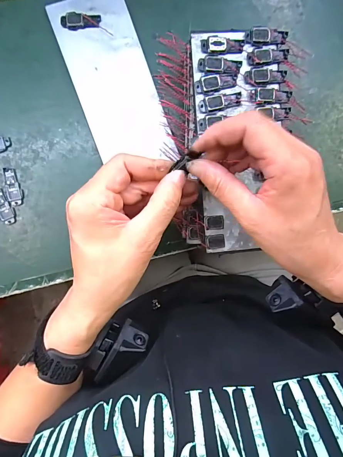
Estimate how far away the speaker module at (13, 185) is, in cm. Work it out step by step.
Edge pixels: (5, 168), (18, 205)
True size ≈ 4.2 cm
Apparent size = √((18 - 5)² + (205 - 168)²) = 39 px
Focal length ≈ 300 px
Depth = focal length × true size / apparent size = 300 × 4.2 / 39 = 32.3 cm
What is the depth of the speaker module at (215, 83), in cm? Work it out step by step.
Edge pixels: (194, 87), (236, 79)
True size ≈ 3.9 cm
Apparent size = √((236 - 194)² + (87 - 79)²) = 43 px
Depth = focal length × true size / apparent size = 300 × 3.9 / 43 = 27.2 cm
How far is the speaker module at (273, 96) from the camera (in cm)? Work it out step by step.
Edge pixels: (248, 94), (291, 96)
True size ≈ 4.0 cm
Apparent size = √((291 - 248)² + (96 - 94)²) = 43 px
Depth = focal length × true size / apparent size = 300 × 4.0 / 43 = 27.9 cm
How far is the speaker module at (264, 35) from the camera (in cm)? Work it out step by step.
Edge pixels: (245, 36), (287, 35)
True size ≈ 4.0 cm
Apparent size = √((287 - 245)² + (36 - 35)²) = 42 px
Depth = focal length × true size / apparent size = 300 × 4.0 / 42 = 28.6 cm
